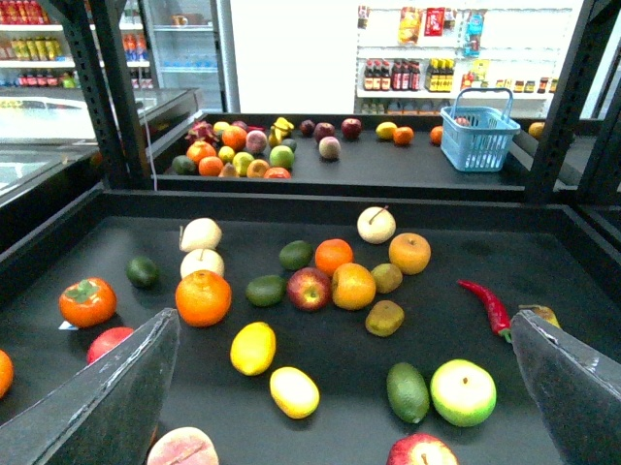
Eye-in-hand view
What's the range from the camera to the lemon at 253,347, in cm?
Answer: Its depth is about 58.0 cm.
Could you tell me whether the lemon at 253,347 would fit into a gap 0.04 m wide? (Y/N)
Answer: N
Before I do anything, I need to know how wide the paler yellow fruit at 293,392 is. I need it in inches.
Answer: 3.1 in wide.
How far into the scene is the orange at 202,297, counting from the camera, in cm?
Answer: The depth is 65.1 cm.
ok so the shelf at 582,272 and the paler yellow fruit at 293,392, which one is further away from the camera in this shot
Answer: The shelf is the more distant one.
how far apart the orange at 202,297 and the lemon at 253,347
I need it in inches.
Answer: I get 5.4 in.
